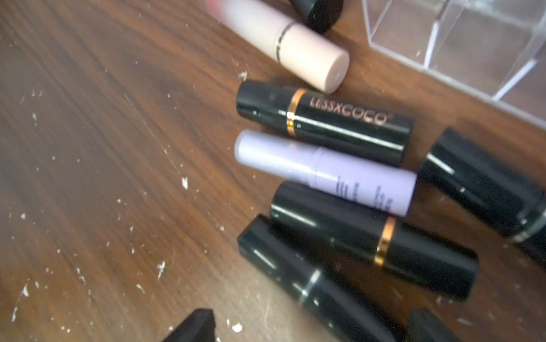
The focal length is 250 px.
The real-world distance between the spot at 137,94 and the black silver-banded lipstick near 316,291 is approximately 16.7 cm.
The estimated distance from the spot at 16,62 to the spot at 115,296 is 22.1 cm.
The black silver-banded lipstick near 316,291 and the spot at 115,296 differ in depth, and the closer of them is the black silver-banded lipstick near 316,291.
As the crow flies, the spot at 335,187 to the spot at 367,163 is 1.6 cm.
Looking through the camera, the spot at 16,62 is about 25.1 cm away.
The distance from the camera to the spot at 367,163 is 10.0 cm.
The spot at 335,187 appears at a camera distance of 10.4 cm.
